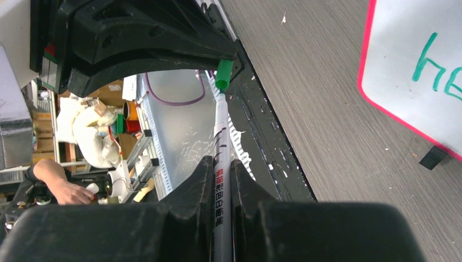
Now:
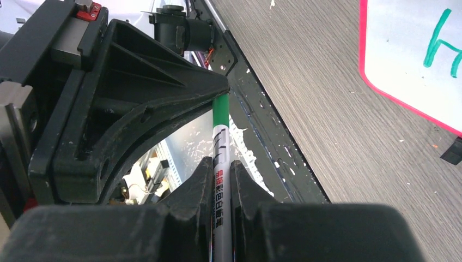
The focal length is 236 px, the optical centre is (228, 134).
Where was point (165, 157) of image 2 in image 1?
[156, 155]
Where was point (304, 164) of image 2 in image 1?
[297, 167]
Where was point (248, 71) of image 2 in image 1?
[253, 78]
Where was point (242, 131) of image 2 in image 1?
[241, 133]
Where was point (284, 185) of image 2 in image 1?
[276, 186]
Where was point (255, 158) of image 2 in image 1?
[250, 159]
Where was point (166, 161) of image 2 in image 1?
[157, 160]
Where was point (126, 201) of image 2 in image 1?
[108, 198]
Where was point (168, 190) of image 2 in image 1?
[155, 189]
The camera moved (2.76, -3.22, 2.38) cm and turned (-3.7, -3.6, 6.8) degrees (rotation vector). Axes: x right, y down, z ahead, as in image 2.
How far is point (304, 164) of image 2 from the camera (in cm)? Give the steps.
Match in image 1: (297, 167)
Lens distortion: small
With the camera's turn undone = (297, 167) rotated by (3.7, 3.6, -6.8) degrees = (316, 143)
Disparity in y = 143 − 164 = -21 px
Pixels from centre = 143 − 134 = 9 px
Depth = (focal length × move down − pixels from centre × move ahead) ÷ disparity = (236 × (-3.22) − 9 × 2.38) ÷ (-21) = (-759.92 − 21.42) ÷ (-21) = -781.34 ÷ (-21) = 37.2 cm
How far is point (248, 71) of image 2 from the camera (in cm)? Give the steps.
Match in image 1: (253, 78)
Lens distortion: small
With the camera's turn undone = (253, 78) rotated by (3.7, 3.6, -6.8) degrees = (261, 58)
Disparity in x = 261 − 248 = 13 px
Pixels from centre = 261 − 228 = 33 px
Depth = (focal length × move right − pixels from centre × move ahead) ÷ disparity = (236 × 2.76 − 33 × 2.38) ÷ 13 = (651.36 − 78.54) ÷ 13 = 572.82 ÷ 13 = 44.1 cm
